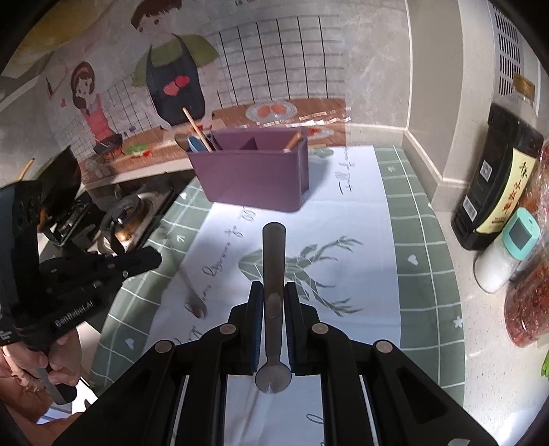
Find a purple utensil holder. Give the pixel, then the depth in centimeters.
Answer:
[254, 175], 29.3 centimeters

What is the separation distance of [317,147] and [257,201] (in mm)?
225

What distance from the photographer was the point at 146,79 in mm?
365

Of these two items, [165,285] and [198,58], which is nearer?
[165,285]

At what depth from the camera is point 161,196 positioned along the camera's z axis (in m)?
0.409

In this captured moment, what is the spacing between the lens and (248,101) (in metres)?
0.409

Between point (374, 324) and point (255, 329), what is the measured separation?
0.568 ft

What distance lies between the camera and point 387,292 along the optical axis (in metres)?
0.214

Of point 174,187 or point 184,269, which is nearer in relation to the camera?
point 184,269

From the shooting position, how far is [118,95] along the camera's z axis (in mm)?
397

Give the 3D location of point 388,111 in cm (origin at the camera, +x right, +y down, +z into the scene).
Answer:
(24.9, -26.6, 35.4)

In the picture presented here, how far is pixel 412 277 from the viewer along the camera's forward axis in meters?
0.216

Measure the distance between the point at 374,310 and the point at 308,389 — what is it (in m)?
0.111

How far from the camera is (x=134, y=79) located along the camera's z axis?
362 millimetres

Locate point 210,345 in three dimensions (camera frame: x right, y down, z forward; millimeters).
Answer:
(-23, 40, 65)

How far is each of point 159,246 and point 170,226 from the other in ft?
0.143

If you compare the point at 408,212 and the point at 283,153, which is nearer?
the point at 283,153

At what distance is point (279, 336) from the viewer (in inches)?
4.55

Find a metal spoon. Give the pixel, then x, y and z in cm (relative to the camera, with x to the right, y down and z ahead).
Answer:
(273, 274), at (0.0, 2.5, 12.4)
